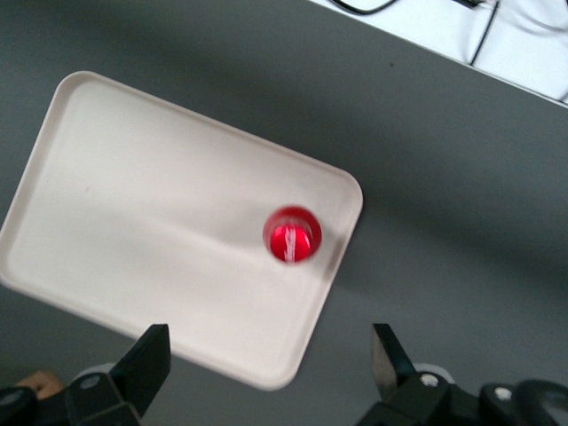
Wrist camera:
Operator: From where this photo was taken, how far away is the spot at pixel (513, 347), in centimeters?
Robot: approx. 40.6 cm
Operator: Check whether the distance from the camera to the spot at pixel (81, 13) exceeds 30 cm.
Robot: yes
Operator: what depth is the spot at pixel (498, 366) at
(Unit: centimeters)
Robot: approx. 40.6 cm
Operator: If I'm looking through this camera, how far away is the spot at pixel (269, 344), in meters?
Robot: approx. 0.404 m
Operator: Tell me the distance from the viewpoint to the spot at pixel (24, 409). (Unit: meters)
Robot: approx. 0.089 m
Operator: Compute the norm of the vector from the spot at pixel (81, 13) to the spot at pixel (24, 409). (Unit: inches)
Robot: approx. 18.0 in
